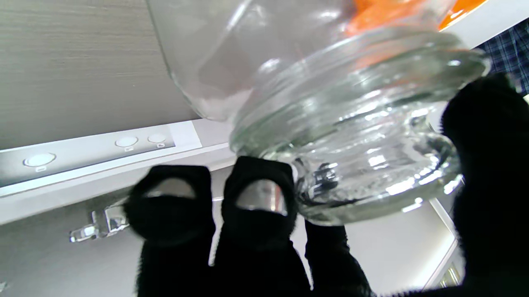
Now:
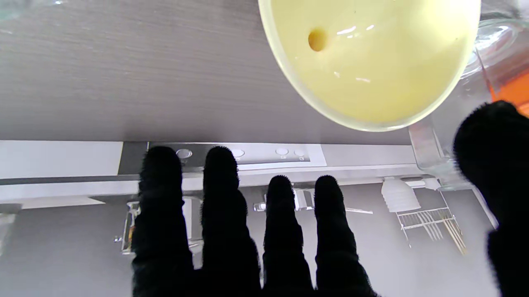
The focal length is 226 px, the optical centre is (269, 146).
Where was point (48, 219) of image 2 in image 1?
out of view
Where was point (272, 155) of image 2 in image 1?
[111, 149]
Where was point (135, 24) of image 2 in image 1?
out of view
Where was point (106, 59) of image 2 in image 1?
out of view
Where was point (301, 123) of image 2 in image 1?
[110, 89]
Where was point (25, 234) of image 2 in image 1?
out of view
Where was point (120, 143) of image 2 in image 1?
out of view
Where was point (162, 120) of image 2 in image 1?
out of view
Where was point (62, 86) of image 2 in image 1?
out of view
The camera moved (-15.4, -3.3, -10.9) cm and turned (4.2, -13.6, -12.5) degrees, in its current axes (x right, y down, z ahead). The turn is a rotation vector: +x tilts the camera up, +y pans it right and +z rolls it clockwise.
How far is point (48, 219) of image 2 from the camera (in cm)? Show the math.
Match in image 1: out of view, so can't triangulate
Depth ≈ 33.6 cm
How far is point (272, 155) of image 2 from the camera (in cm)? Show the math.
Match in image 1: (111, 149)
Lens distortion: small
With the camera's turn undone = (111, 149) rotated by (-4.2, 13.6, 12.5) degrees = (181, 139)
Shift in x = 181 - 272 = -91 px
Pixels from centre = 181 - 269 = -88 px
Depth = (focal length × move right - pixels from centre × move ahead) / shift = (226 × (-15.4) - (-88) × (-10.9)) / (-91) = (-3480.4 - 959.2) / (-91) = -4439.6 / (-91) = 48.8 cm
